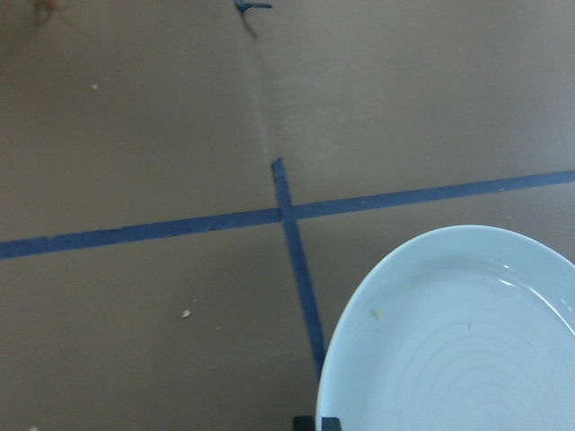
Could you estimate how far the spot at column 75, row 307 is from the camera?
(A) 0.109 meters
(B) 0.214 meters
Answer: (B)
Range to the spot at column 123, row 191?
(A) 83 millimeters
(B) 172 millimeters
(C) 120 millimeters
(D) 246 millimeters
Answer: (D)
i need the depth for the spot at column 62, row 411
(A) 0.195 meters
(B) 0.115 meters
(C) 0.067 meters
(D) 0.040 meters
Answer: (A)
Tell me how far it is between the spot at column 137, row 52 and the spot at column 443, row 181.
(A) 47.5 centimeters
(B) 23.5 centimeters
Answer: (B)
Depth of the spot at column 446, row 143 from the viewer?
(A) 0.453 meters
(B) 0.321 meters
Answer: (B)
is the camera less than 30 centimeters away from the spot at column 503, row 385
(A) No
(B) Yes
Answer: (B)
